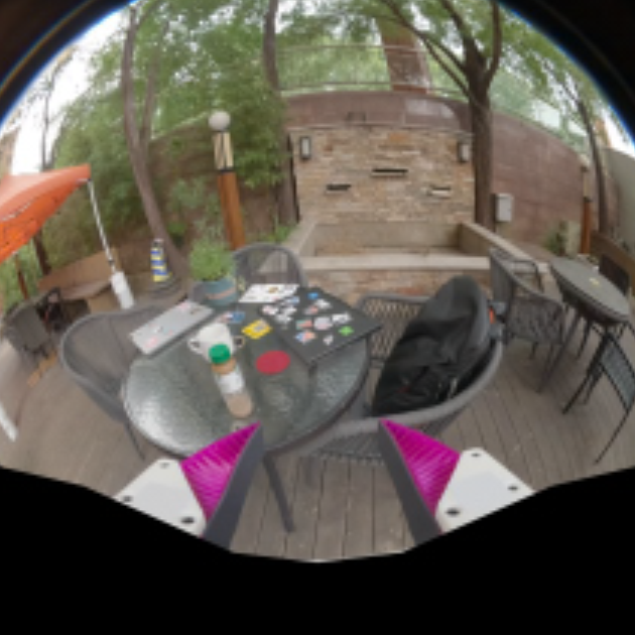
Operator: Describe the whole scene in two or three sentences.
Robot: A gripper with two magenta-lined fingers faces a round table on an outdoor wooden deck. The table holds a bottle, a white mug, a potted plant, laptop-like items and a flat red disc, and a black backpack sits on a chair beside it. Behind are trees, a stone wall and part of an orange umbrella.
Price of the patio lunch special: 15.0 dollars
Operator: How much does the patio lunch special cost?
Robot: 15.0 dollars
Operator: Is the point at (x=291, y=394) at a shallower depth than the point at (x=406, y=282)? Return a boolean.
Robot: true
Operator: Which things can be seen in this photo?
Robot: Table, chairs, backpack, bottle, mug, potted plant, umbrella, trees
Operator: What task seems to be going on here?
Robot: Possibly picking up tabletop items; it's unclear
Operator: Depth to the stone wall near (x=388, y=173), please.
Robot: 3.05 meters, roughly.
